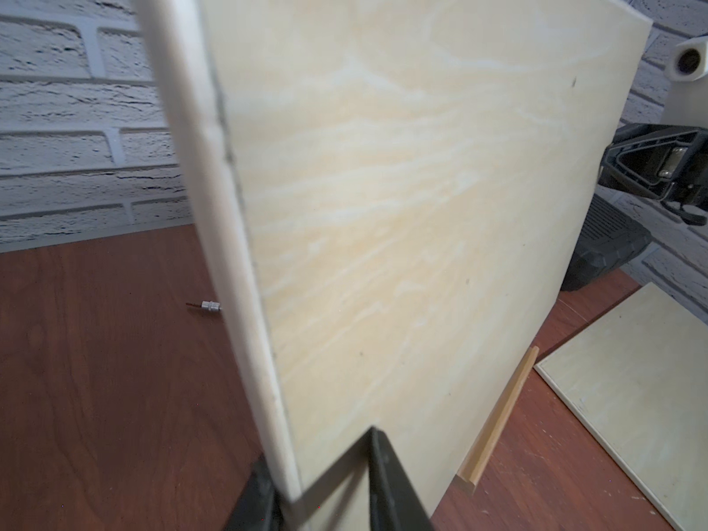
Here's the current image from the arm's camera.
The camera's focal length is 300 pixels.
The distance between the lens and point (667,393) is 486 millimeters.
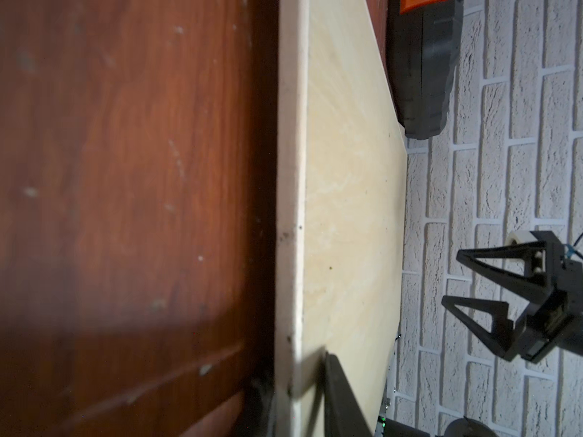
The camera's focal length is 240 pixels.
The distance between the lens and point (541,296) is 218 millimeters.
